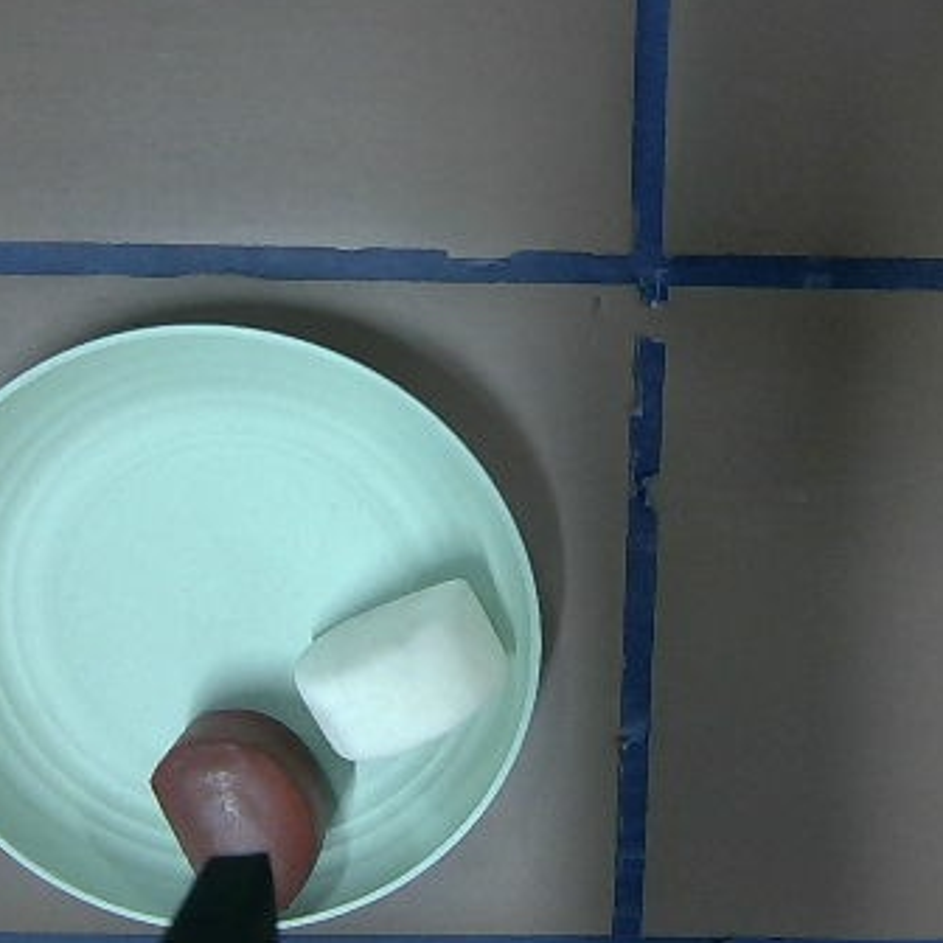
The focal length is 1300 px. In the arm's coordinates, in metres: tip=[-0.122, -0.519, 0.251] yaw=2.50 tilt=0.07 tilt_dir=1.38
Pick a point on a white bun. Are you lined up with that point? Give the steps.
White bun: at (399, 672)
Going straight down, the gripper lands at: (583, 455)
Gap right in the image ≈ -0.058 m
Gap up in the image ≈ -0.057 m
Image right, in the arm's axes = (cos(yaw), sin(yaw)) = (cos(2.50), sin(2.50)) = (-0.801, 0.598)
Image up, in the arm's axes = (-sin(yaw), cos(yaw)) = (-0.598, -0.801)
Move = gap right × image right + gap up × image up = -0.058 × (-0.801, 0.598) + (-0.057) × (-0.598, -0.801) = (0.081, 0.011) m
New position = tip + move = (-0.122, -0.519) + (0.081, 0.011) = (-0.041, -0.508) m
Distance to move = √(0.081² + 0.011²) = 0.082 m
Lined up (within 0.02 m)? 0.082 ≥ 0.02, so no
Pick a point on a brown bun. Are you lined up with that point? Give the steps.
Brown bun: at (242, 792)
Going straight down, the gripper lands at: (583, 455)
Gap right in the image ≈ -0.107 m
Gap up in the image ≈ -0.095 m
Image right, in the arm's axes = (cos(yaw), sin(yaw)) = (cos(2.50), sin(2.50)) = (-0.801, 0.598)
Image up, in the arm's axes = (-sin(yaw), cos(yaw)) = (-0.598, -0.801)
Move = gap right × image right + gap up × image up = -0.107 × (-0.801, 0.598) + (-0.095) × (-0.598, -0.801) = (0.143, 0.012) m
New position = tip + move = (-0.122, -0.519) + (0.143, 0.012) = (0.021, -0.507) m
Distance to move = √(0.143² + 0.012²) = 0.144 m
Lined up (within 0.02 m)? 0.144 ≥ 0.02, so no
